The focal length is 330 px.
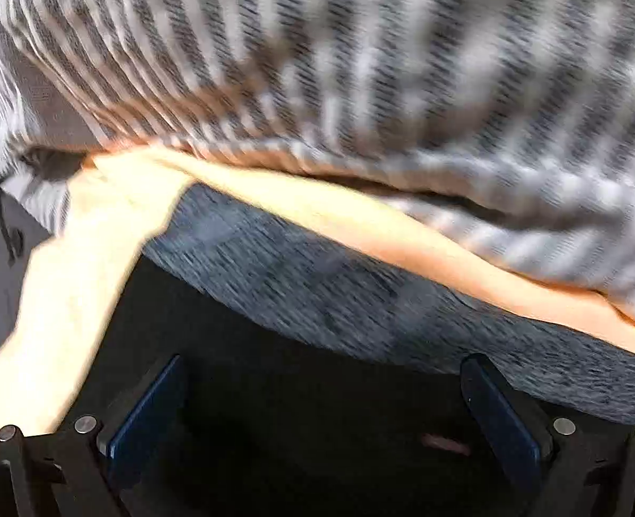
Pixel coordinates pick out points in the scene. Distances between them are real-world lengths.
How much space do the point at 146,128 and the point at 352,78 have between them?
0.112 m

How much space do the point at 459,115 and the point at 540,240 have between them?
5.7 centimetres

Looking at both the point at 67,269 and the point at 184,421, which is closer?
the point at 184,421

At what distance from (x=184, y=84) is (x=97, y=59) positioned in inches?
1.91

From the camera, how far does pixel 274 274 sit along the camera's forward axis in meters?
0.119

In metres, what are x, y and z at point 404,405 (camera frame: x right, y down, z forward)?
(0.030, 0.051, 0.102)

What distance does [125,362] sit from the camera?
119 mm

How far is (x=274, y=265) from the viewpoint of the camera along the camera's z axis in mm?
120

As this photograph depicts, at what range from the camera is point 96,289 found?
13.7cm

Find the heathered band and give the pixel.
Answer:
(320, 281)

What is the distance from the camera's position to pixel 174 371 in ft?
0.322

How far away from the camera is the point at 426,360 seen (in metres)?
0.106

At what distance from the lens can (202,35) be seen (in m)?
0.085

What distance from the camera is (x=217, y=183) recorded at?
13.5cm

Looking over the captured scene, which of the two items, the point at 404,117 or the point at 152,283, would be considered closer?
the point at 404,117

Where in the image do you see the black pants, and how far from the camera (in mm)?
[320, 456], 100 mm

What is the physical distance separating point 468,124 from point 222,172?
0.100 m

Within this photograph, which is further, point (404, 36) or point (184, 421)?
point (184, 421)

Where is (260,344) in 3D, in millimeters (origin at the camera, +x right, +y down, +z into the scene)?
(-21, 31, 115)
